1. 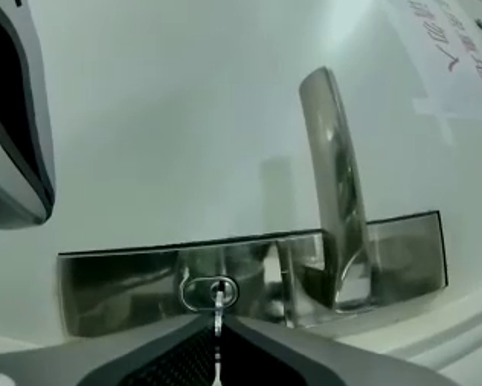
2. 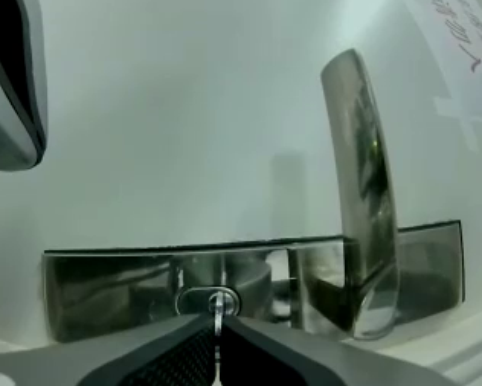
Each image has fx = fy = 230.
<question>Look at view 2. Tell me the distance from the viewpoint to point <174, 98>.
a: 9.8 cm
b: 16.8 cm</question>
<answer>b</answer>
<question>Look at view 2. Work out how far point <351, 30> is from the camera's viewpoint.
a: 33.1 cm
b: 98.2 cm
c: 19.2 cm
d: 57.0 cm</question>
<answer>c</answer>
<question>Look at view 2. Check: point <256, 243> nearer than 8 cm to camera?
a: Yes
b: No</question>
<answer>b</answer>
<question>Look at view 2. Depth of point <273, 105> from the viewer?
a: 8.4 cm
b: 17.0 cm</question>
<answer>b</answer>
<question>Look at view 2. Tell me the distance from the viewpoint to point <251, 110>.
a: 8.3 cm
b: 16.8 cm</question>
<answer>b</answer>
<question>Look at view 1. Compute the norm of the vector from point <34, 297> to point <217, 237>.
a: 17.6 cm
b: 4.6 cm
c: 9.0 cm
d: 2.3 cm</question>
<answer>a</answer>
